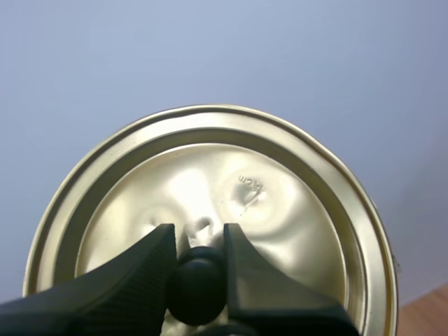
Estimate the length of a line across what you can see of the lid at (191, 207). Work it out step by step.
Real size ≈ 16.6 cm
Edges: (57, 191), (383, 230)
Size in the image = √((383 - 57)² + (230 - 191)²) = 328 px
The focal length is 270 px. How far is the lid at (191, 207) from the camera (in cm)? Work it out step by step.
Depth = focal length × real size / size in the image = 270 × 16.6 / 328 = 13.7 cm
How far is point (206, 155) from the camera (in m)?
0.15
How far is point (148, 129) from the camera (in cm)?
14.8
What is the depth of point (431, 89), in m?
0.37
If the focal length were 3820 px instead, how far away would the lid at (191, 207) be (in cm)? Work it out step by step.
Depth = focal length × real size / size in the image = 3820 × 16.6 / 328 = 193.3 cm
